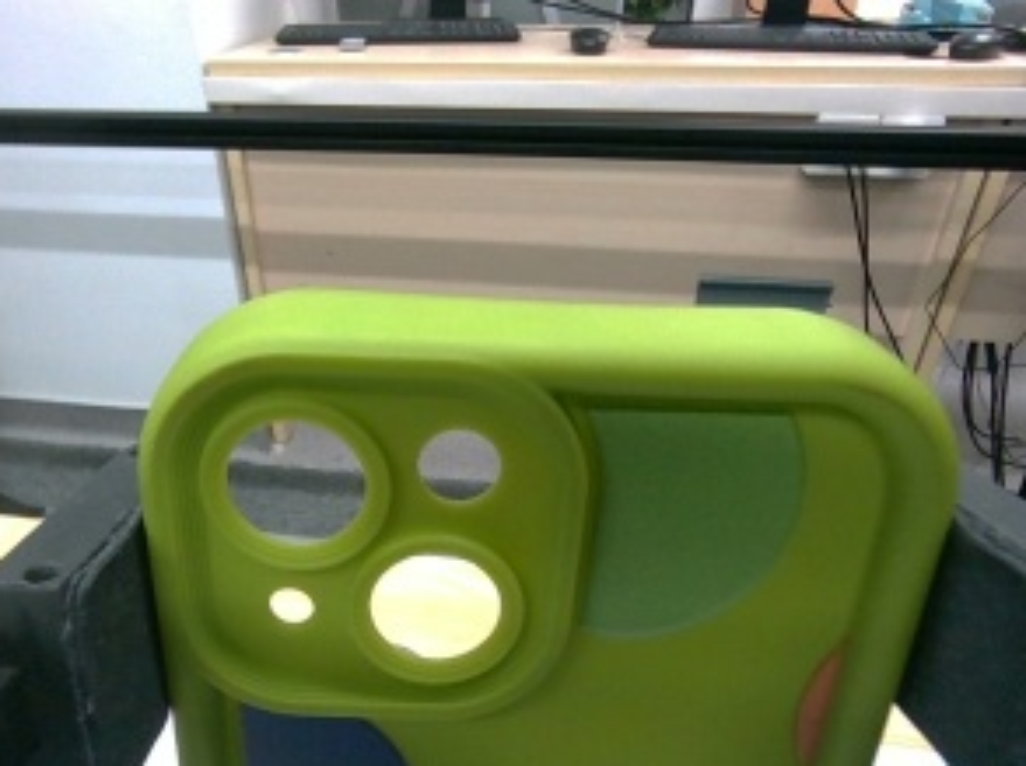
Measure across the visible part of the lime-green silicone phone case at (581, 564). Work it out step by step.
True span ≈ 7.7 cm
Endpoints: (155, 564), (933, 564)
Span in pixels = 933 − 155 = 778 px
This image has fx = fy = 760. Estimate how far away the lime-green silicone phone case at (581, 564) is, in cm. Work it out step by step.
Depth = focal length × true span / span in pixels = 760 × 7.7 / 778 = 7.5 cm
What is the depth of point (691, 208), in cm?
121.3
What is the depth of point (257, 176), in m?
1.314
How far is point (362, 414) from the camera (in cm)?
7.1
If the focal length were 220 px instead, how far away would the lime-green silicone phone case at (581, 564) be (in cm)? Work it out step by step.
Depth = focal length × true span / span in pixels = 220 × 7.7 / 778 = 2.2 cm
